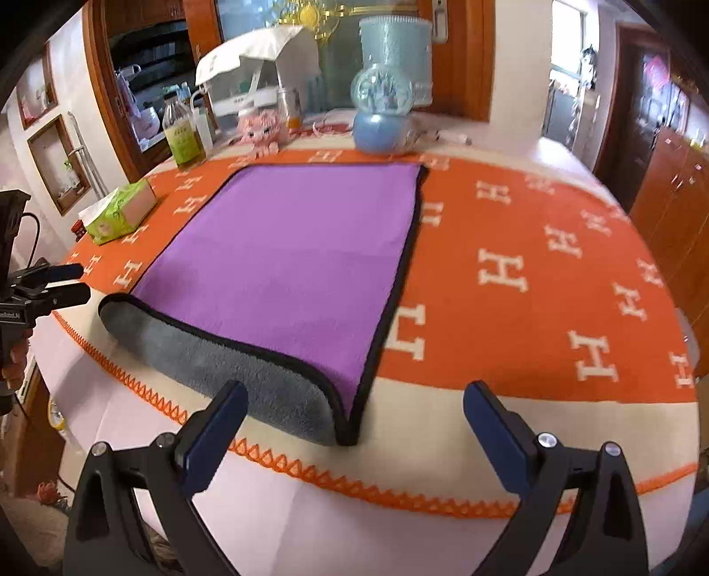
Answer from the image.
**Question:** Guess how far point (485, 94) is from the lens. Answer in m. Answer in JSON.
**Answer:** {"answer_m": 0.48}

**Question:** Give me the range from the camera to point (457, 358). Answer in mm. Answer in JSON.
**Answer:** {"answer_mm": 173}

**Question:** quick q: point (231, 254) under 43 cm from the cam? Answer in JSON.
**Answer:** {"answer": true}

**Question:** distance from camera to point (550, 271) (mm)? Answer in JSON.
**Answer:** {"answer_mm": 213}

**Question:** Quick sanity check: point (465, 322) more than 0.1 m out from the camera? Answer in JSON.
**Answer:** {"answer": true}

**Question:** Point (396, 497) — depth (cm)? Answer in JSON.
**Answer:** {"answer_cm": 12}

